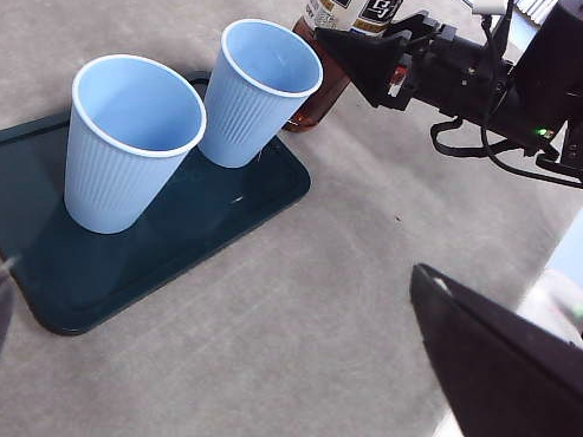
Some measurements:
How far away along the pointing direction is the tray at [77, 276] from the gripper fingertips?
(A) 41.0 centimeters
(B) 19.7 centimeters
(C) 85.4 centimeters
(D) 177.8 centimeters
-> (B)
Which way should I jog the tool to line it up with the tray, left or right?
(A) right
(B) left
-> (B)
